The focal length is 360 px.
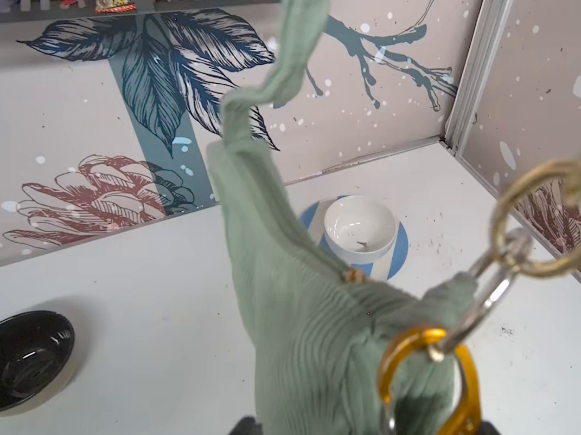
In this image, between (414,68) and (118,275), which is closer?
(118,275)

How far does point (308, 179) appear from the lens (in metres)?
0.773

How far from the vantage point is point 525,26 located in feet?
2.001

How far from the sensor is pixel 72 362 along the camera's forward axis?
1.774 feet

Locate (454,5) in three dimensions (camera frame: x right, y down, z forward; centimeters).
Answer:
(32.4, -39.2, 67.7)

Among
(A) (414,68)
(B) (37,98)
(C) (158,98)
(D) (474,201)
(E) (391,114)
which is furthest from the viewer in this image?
(E) (391,114)

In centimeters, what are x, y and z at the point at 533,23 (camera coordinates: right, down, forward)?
(43.9, -33.2, 59.3)

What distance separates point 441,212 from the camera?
678 mm

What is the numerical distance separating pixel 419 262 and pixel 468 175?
276 mm

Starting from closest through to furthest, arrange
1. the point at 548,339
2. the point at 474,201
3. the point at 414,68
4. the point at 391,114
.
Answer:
the point at 548,339, the point at 474,201, the point at 414,68, the point at 391,114

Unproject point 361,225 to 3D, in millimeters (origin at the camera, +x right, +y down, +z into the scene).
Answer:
(124, 13, 617)

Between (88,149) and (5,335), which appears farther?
(88,149)

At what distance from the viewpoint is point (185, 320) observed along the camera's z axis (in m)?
0.566

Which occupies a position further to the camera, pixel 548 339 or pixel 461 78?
pixel 461 78

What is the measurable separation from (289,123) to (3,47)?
398mm

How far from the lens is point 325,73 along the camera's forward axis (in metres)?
0.699

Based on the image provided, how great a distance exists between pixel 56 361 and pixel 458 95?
856mm

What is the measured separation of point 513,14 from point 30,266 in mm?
914

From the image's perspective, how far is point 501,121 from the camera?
0.718 meters

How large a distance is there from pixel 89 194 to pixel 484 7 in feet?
2.573

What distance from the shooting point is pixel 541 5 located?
1.873ft

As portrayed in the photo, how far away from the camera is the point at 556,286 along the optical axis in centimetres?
54.6

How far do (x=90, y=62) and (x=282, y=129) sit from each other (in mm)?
304
